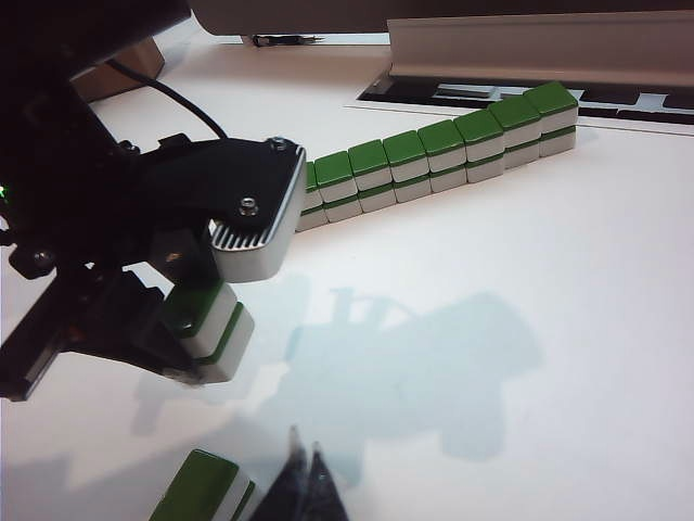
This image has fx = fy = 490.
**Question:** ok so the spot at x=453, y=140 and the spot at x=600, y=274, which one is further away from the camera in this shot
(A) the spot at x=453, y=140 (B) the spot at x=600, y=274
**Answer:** A

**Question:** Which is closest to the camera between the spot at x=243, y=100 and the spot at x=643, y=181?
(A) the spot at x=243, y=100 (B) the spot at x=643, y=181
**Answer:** B

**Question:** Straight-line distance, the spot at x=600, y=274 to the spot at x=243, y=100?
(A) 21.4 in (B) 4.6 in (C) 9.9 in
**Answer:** A

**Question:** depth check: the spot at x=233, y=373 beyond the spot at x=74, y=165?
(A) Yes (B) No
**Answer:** A

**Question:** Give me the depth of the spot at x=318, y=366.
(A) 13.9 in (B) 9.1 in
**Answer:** A

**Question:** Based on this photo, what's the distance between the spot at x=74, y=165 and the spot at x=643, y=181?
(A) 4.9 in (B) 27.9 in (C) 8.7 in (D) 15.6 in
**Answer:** D

